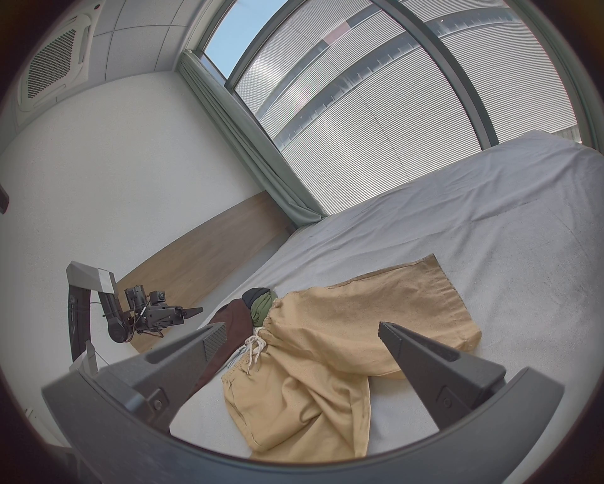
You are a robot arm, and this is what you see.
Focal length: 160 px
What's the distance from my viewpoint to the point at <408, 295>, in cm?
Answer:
25.7 centimeters
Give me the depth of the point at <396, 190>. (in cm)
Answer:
85.8 centimeters
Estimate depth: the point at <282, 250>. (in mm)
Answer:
1132 millimeters
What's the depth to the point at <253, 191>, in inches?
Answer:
54.2 inches
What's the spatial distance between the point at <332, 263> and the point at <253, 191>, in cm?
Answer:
110.5 centimeters
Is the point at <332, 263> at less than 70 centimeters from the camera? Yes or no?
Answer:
Yes
